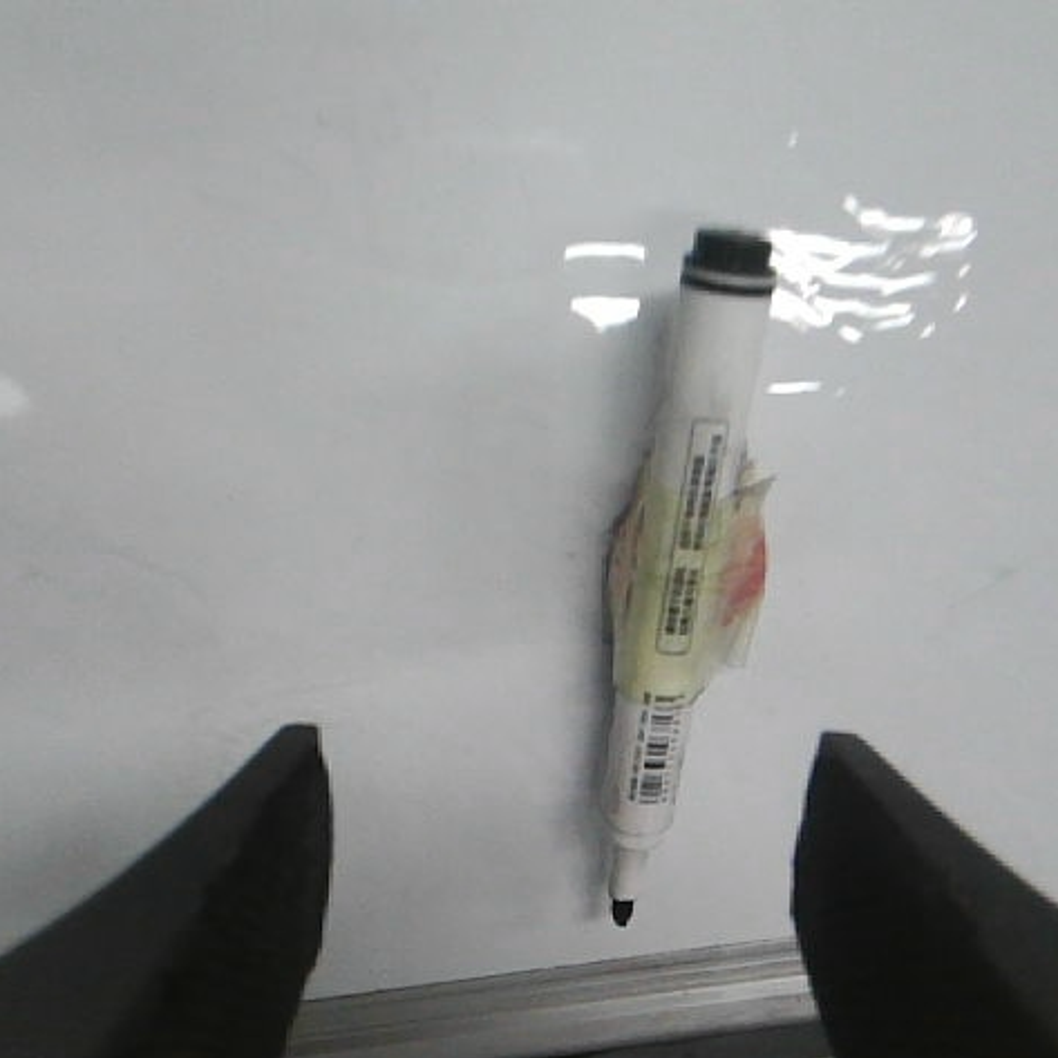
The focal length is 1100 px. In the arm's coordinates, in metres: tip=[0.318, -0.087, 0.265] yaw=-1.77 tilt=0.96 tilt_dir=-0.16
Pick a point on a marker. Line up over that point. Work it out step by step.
Marker: at (687, 546)
Where the gripper would land: (579, 1039)
Gap right in the image ≈ 0.019 m
Gap up in the image ≈ 0.061 m
Image right, in the arm's axes = (cos(yaw), sin(yaw)) = (cos(-1.77), sin(-1.77)) = (-0.198, -0.980)
Image up, in the arm's axes = (-sin(yaw), cos(yaw)) = (0.980, -0.198)
Move = gap right × image right + gap up × image up = 0.019 × (-0.198, -0.980) + 0.061 × (0.980, -0.198) = (0.056, -0.031) m
Target = tip + move = (0.318, -0.087) + (0.056, -0.031) = (0.374, -0.118) m
Distance to move = √(0.056² + (-0.031)²) = 0.064 m
Lined up already (within 0.02 m)? 0.064 ≥ 0.02, so no
